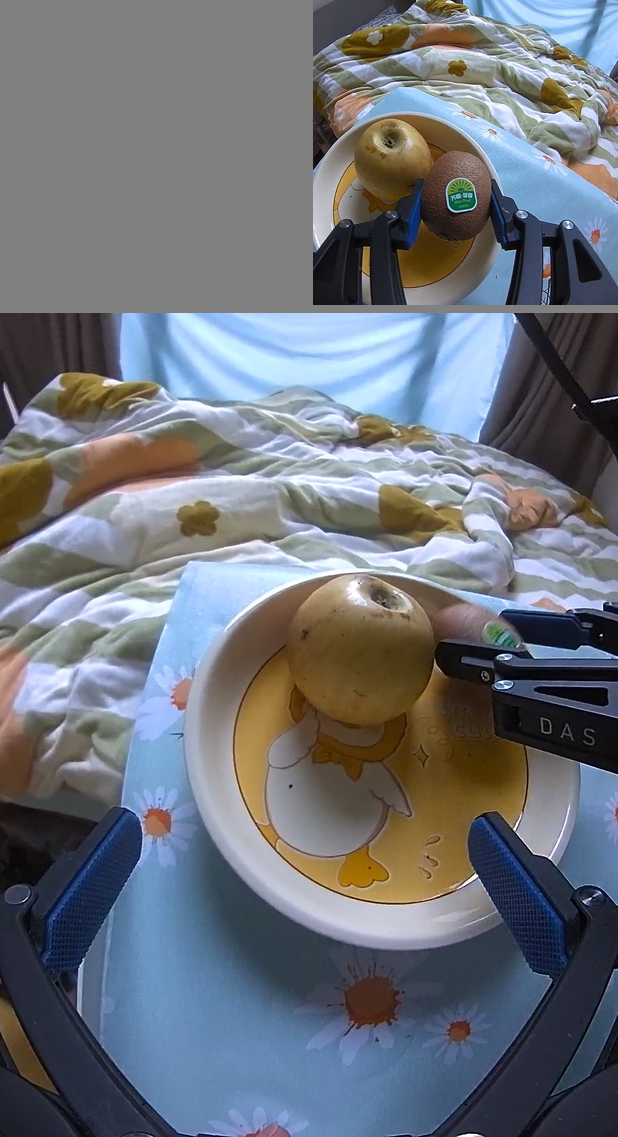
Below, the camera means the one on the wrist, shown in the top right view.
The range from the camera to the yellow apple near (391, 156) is 11.0 cm.
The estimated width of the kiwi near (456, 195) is 4.3 cm.
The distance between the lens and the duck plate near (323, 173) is 13.6 cm.
